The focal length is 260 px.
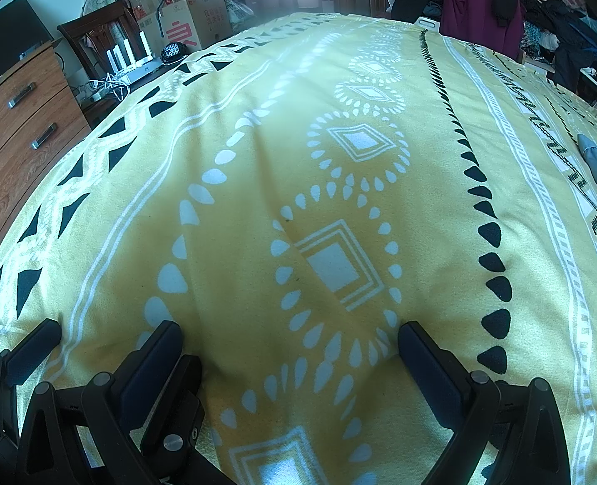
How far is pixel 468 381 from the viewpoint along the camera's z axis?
0.064 m

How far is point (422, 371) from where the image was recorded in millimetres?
89

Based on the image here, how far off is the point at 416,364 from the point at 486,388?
0.041 metres

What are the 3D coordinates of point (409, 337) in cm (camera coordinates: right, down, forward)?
(5.5, 4.6, 11.0)

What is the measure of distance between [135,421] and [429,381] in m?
0.111

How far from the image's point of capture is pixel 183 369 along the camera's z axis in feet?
0.334

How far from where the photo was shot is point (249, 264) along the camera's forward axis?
0.477 ft

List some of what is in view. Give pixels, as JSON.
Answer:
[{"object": "yellow patterned blanket", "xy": [252, 182]}]

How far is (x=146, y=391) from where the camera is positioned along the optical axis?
7.0 cm

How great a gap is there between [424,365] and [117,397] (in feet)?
0.380

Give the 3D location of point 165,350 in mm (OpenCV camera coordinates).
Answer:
(-60, 48, 96)

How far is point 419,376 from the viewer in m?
0.090

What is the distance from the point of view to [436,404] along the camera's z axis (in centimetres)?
7.1

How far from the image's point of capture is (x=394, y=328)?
0.409ft
